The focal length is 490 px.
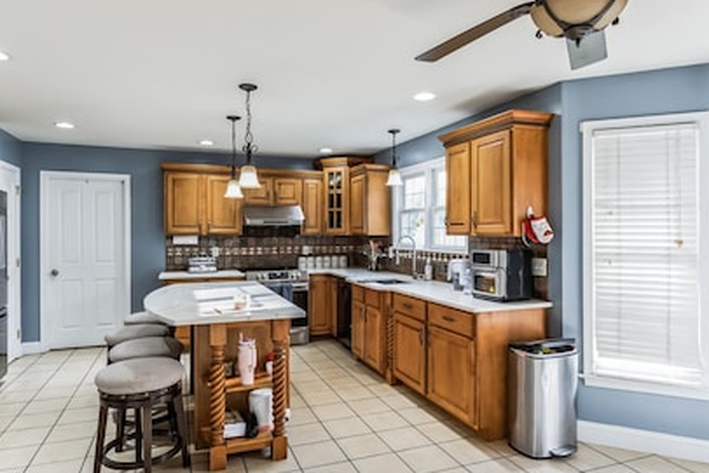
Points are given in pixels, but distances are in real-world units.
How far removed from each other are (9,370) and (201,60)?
3.97m

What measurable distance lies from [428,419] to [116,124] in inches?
150

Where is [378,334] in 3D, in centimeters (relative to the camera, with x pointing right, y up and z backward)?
(22, -93, -465)

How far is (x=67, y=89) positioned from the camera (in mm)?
3423

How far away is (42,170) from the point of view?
17.7 ft

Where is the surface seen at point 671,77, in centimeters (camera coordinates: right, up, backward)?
(199, 100, -305)

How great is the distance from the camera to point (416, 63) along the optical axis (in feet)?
9.57

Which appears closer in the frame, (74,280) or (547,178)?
(547,178)

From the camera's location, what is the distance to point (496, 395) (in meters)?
3.27

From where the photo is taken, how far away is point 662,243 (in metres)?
3.09

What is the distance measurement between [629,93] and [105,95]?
12.0 feet

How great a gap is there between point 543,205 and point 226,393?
248 centimetres

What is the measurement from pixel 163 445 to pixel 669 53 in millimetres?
3939

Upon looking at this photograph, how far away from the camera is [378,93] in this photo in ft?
11.8

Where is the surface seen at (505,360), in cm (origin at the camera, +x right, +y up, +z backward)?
(101, -83, -330)

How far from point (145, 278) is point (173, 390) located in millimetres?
3456

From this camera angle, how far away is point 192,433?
11.0ft

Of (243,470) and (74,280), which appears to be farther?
(74,280)

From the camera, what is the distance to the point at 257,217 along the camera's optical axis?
5931mm

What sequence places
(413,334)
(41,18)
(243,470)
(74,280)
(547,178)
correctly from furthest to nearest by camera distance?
(74,280)
(413,334)
(547,178)
(243,470)
(41,18)

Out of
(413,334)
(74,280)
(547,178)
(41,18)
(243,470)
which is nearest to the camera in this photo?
(41,18)

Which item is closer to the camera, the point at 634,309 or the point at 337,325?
the point at 634,309

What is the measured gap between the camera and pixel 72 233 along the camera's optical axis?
5.59 meters
